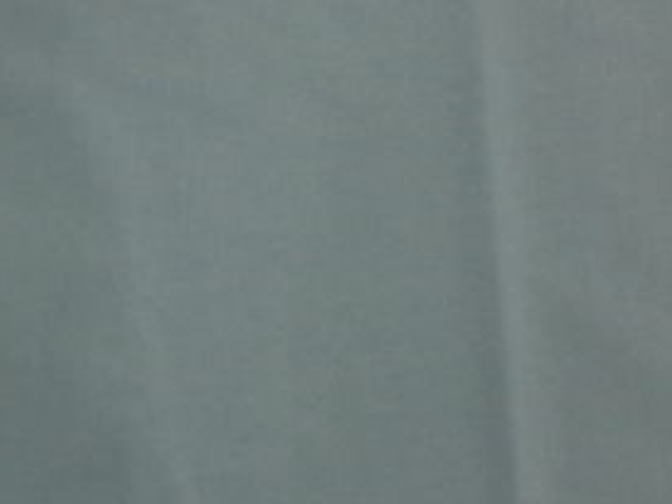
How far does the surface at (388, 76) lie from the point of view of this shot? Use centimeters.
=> 26
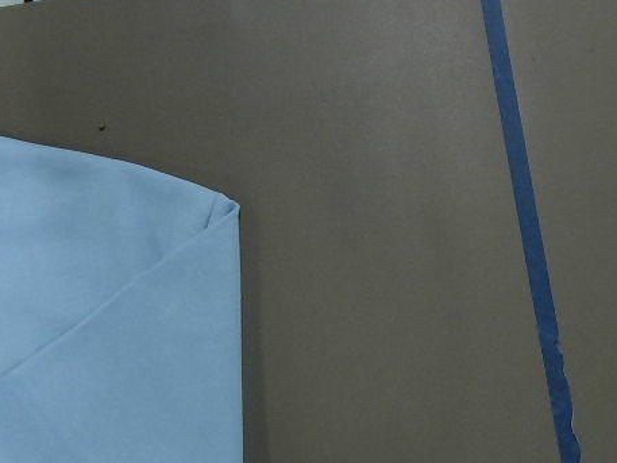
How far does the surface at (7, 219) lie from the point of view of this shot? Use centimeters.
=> 34
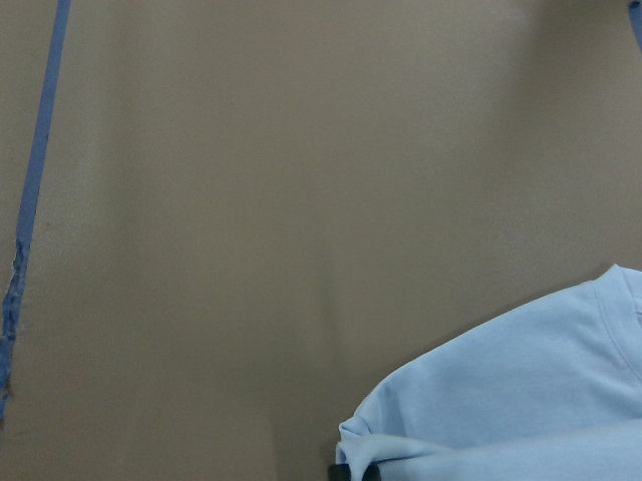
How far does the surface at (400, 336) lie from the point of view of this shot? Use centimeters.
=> 25
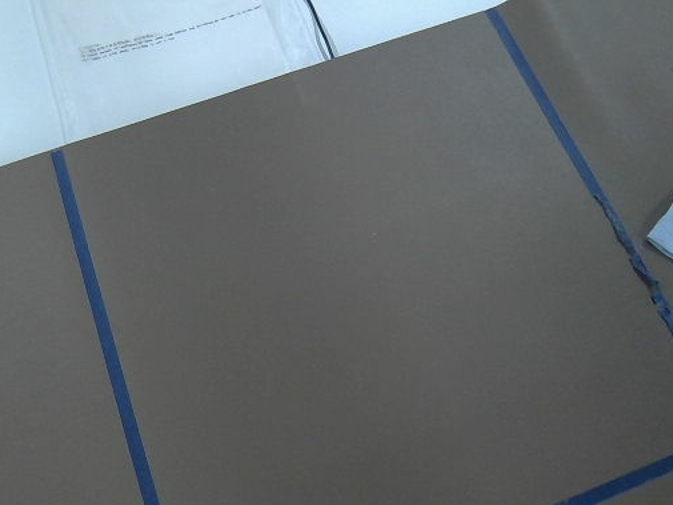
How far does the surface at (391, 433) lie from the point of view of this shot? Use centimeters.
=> 44
